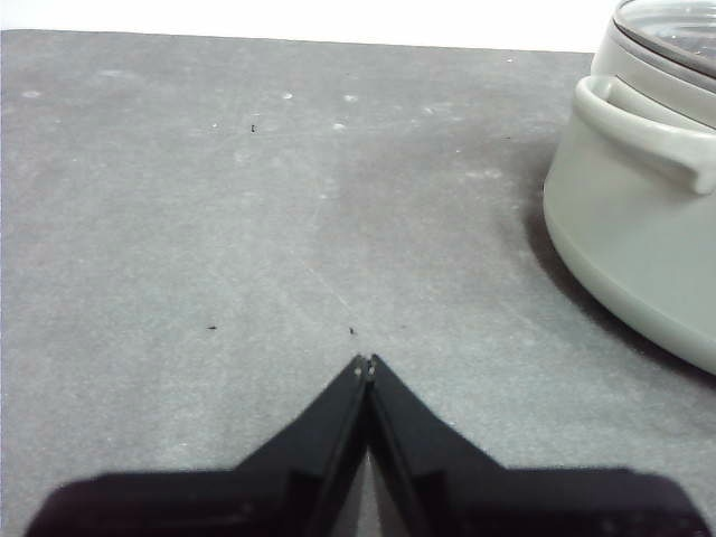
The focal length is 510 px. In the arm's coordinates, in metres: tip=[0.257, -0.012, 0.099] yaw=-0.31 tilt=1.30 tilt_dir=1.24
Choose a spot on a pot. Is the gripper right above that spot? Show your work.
Pot: at (638, 246)
Where the gripper would land: below the image
Offset right in the image ≈ 0.130 m
Offset up in the image ≈ 0.108 m
Image right, in the arm's axes = (cos(yaw), sin(yaw)) = (cos(-0.31), sin(-0.31)) = (0.952, -0.305)
Image up, in the arm's axes = (-sin(yaw), cos(yaw)) = (0.305, 0.952)
Move = offset right × image right + offset up × image up = 0.130 × (0.952, -0.305) + 0.108 × (0.305, 0.952) = (0.157, 0.063) m
Goal = tip + move = (0.257, -0.012) + (0.157, 0.063) = (0.414, 0.051) m
Length of the move = √(0.157² + 0.063²) = 0.169 m
Lined up (within 0.02 m)? 0.169 ≥ 0.02, so no
